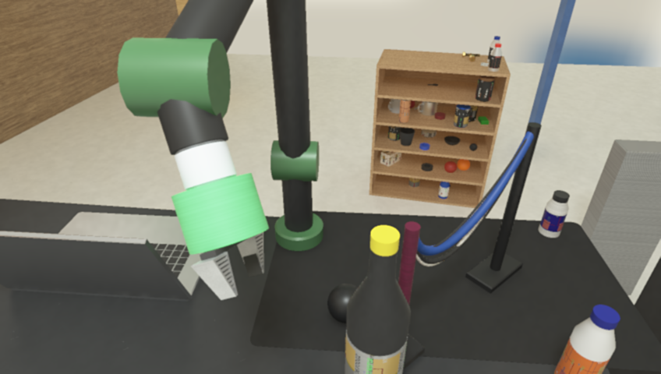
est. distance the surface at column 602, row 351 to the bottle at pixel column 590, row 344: 16mm.
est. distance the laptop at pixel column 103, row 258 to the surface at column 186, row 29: 395mm.
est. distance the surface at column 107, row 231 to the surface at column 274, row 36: 568mm.
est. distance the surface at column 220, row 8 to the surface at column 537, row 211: 2431mm.
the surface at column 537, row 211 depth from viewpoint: 2476mm.
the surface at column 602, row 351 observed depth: 554mm.
